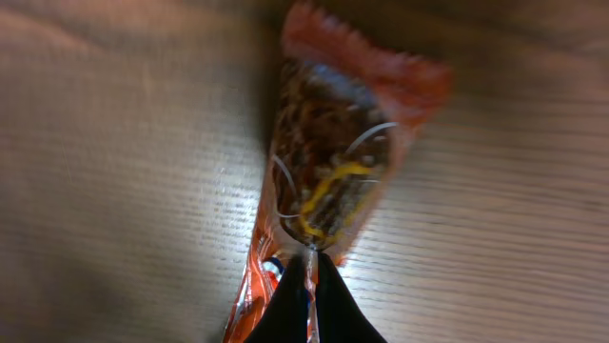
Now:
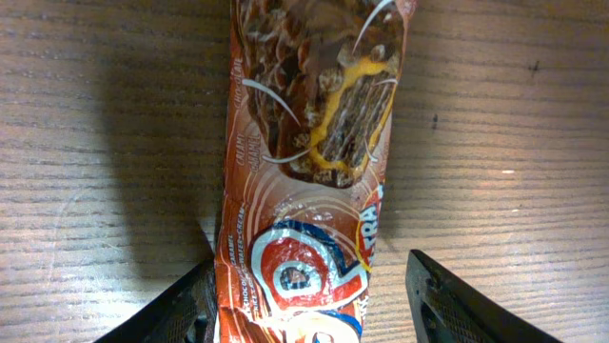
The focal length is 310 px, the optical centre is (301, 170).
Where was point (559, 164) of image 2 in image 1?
out of view
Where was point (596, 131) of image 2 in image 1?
out of view
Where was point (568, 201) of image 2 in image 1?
out of view
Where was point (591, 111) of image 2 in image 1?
out of view
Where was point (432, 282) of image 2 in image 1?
on the gripper
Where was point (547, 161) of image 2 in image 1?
out of view
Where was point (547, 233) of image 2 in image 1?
out of view
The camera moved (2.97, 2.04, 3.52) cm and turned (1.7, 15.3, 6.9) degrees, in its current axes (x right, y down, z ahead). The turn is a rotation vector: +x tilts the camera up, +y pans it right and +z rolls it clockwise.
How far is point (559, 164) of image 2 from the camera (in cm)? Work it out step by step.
Match in image 1: out of view, so can't triangulate
Estimated depth ≈ 12.0 cm
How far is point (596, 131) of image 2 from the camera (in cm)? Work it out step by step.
Match in image 1: out of view, so can't triangulate
Estimated depth ≈ 11.9 cm
